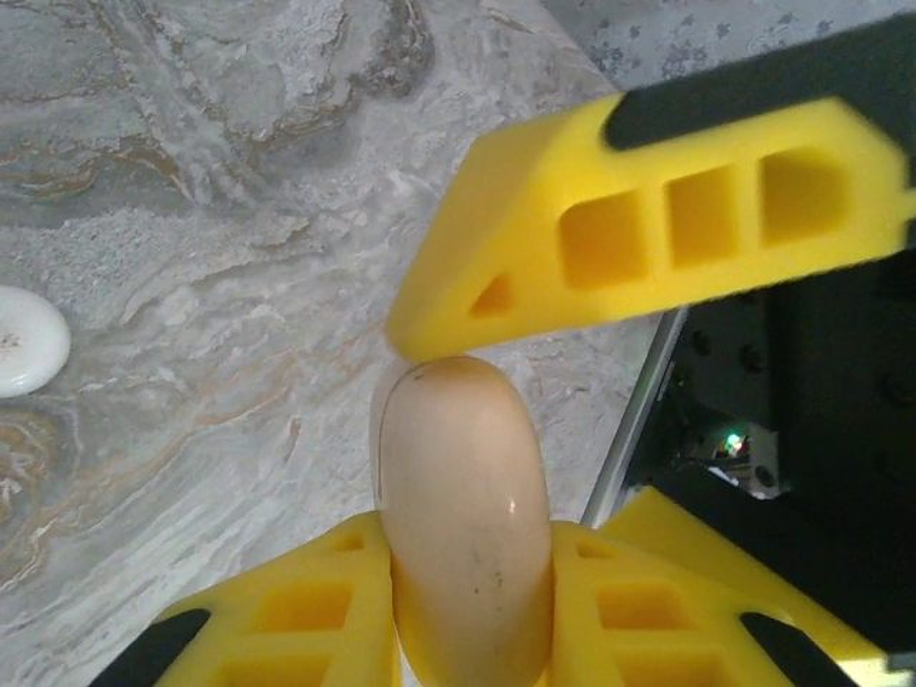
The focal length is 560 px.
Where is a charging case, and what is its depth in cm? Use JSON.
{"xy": [22, 341], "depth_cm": 24.4}
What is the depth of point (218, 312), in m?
0.309
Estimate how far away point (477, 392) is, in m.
0.078
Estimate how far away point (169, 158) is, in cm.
31.6
